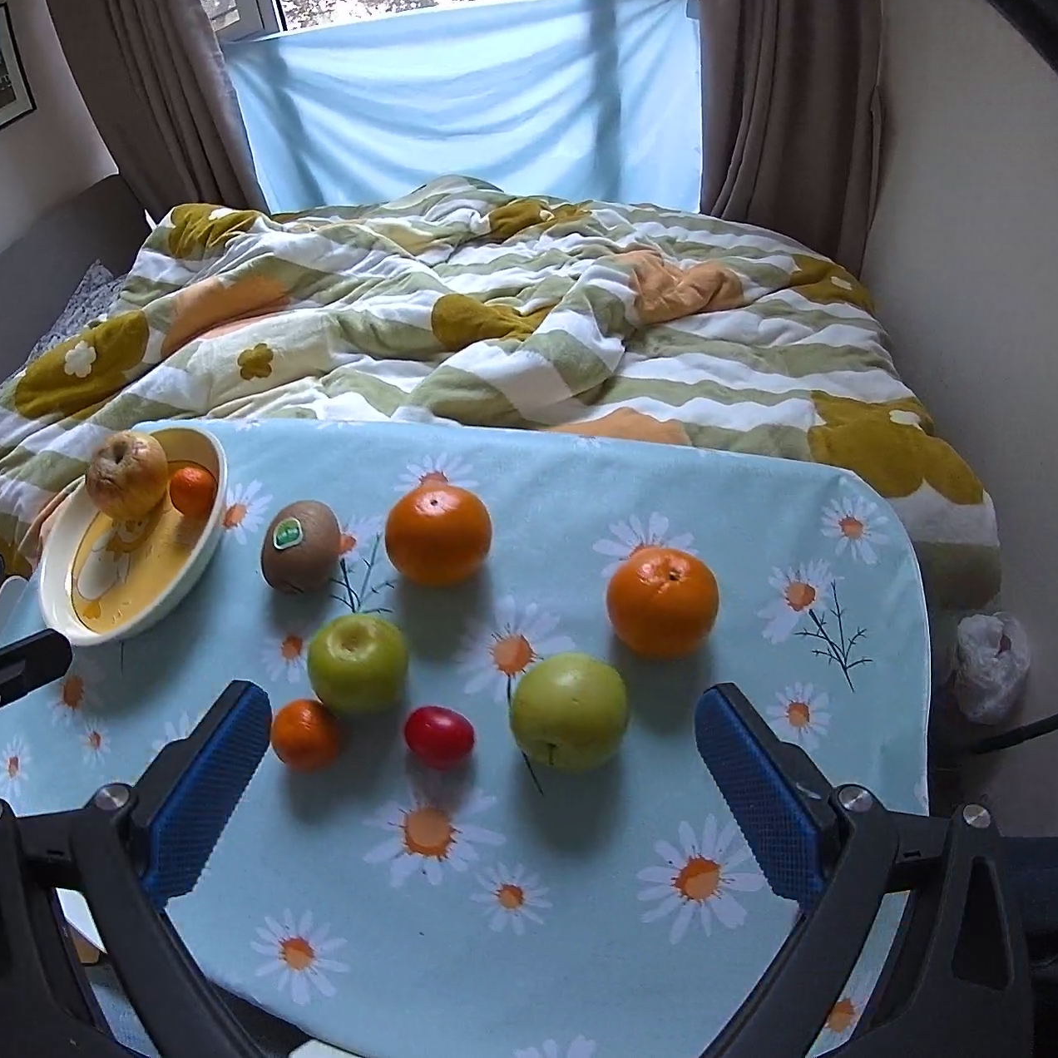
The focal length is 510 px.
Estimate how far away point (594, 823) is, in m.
0.215
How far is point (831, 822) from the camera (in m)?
0.058
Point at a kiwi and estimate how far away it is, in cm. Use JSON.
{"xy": [301, 545], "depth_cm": 28.4}
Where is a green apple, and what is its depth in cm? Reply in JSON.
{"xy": [358, 662], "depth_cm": 22.8}
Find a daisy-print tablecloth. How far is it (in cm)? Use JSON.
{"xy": [644, 849], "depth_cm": 20.3}
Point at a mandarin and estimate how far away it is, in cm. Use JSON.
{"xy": [304, 732], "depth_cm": 22.6}
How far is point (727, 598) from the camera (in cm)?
26.8
